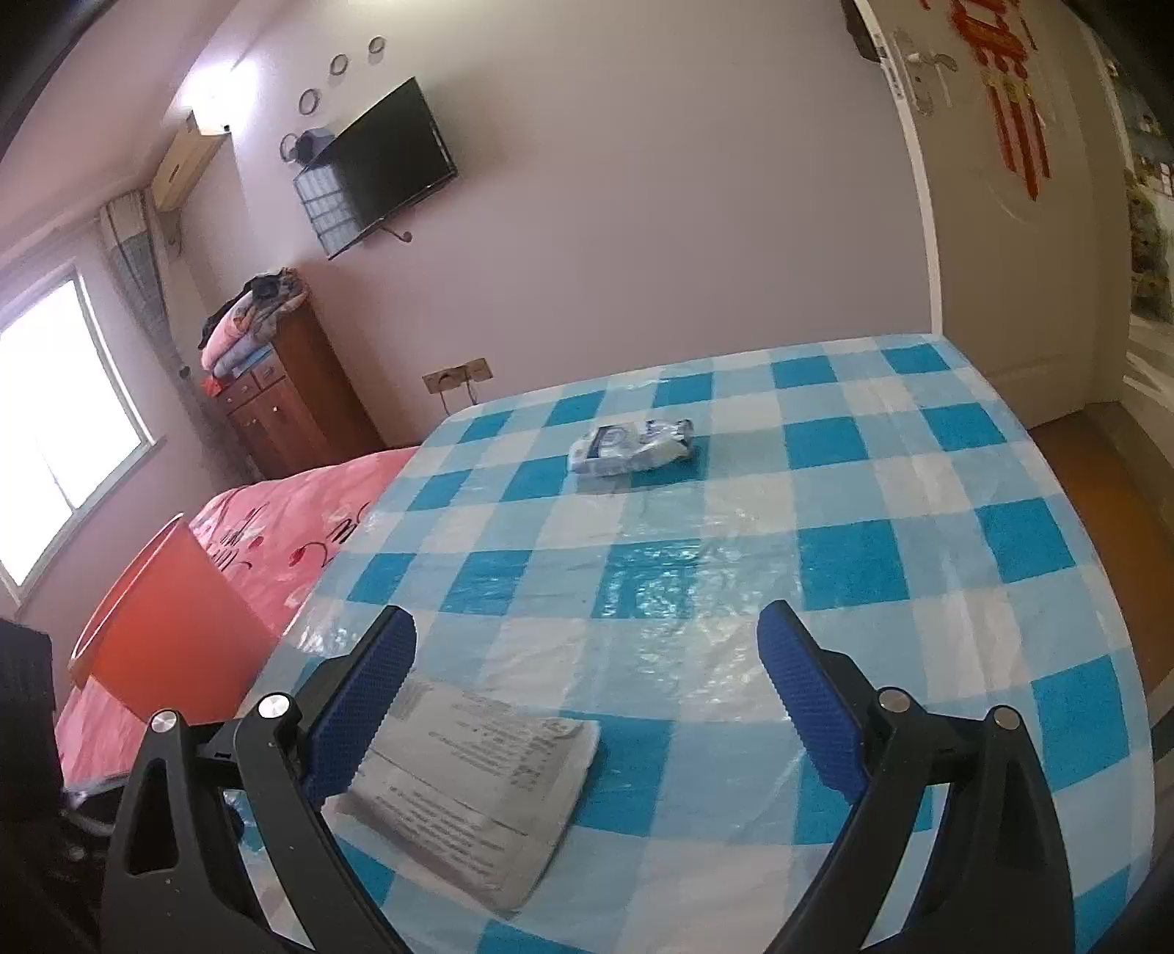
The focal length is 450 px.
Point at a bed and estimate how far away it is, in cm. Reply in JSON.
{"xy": [294, 507], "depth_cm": 81.8}
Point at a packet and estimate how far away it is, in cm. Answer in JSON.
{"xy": [470, 800], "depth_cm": 14.7}
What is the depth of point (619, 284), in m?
1.35
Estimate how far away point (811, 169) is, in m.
0.93
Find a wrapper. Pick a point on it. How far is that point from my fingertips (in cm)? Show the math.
Where the fingertips would meet: pixel (596, 610), depth ~ 12.9 cm
Wrapper: pixel (632, 447), depth ~ 32.3 cm
Forward = object depth - fingertip depth = 32.3 - 12.9 = 19.4 cm
Right of the fingertips ~ 2.7 cm
Down from the fingertips ~ -6.4 cm
Straight-line distance = sqrt(forward**2 + right**2 + down**2) = sqrt(19.4**2 + 2.7**2 + (-6.4)**2) = 20.6 cm
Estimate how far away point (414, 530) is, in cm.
37.5
